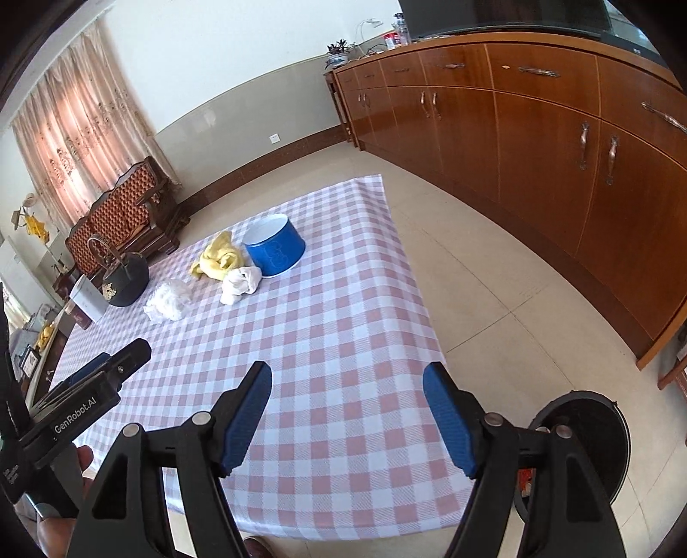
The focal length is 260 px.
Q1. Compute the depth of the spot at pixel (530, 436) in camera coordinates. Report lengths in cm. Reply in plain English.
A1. The distance from the camera to the spot at pixel (530, 436) is 6.3 cm.

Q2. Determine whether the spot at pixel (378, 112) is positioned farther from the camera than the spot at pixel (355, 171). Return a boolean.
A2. false

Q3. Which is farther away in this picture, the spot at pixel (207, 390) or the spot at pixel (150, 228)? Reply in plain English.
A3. In this photo, of the spot at pixel (207, 390) and the spot at pixel (150, 228), the more distant one is the spot at pixel (150, 228).

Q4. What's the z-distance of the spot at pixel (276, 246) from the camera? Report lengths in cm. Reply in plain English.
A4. The spot at pixel (276, 246) has a depth from the camera of 31.8 cm.

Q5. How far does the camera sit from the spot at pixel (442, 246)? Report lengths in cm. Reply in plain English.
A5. The image puts the spot at pixel (442, 246) at a depth of 95.0 cm.

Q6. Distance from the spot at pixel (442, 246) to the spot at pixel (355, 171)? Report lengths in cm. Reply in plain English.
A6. A straight line from the spot at pixel (355, 171) to the spot at pixel (442, 246) would be 106.9 cm long.

